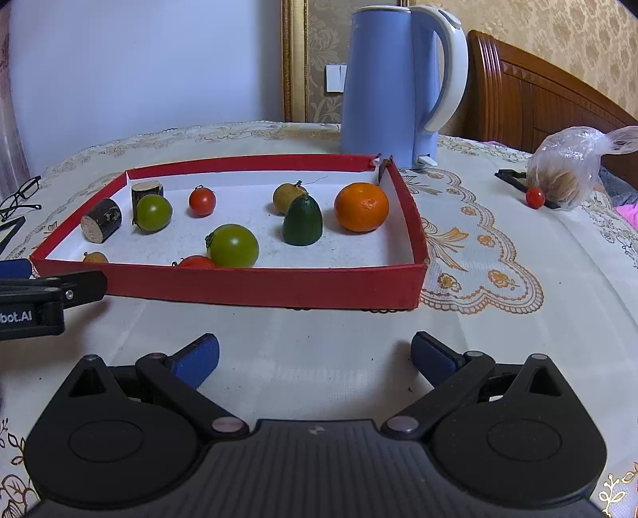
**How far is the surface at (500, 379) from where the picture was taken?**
about 79 millimetres

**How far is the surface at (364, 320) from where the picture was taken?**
about 172 millimetres

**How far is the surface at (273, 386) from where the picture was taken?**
about 138 millimetres

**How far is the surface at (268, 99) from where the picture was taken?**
about 889 millimetres

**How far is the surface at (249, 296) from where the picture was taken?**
about 172 millimetres

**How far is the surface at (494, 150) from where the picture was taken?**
about 532 millimetres

